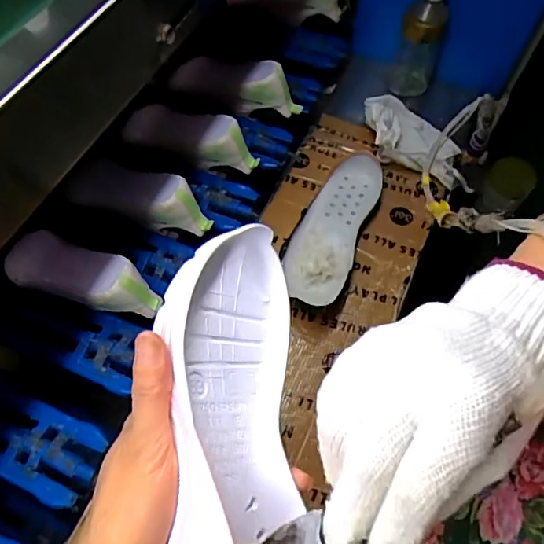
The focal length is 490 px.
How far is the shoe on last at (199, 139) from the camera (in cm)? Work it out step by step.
Opposite edges: (122, 137), (258, 159)
Real size ≈ 21.5 cm
Apparent size = √((258 - 122)² + (159 - 137)²) = 138 px
Depth = focal length × real size / apparent size = 490 × 21.5 / 138 = 76.3 cm
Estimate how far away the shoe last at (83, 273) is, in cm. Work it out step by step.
Opposite edges: (6, 254), (162, 301)
Real size ≈ 21.0 cm
Apparent size = √((162 - 6)² + (301 - 254)²) = 163 px
Depth = focal length × real size / apparent size = 490 × 21.0 / 163 = 63.1 cm
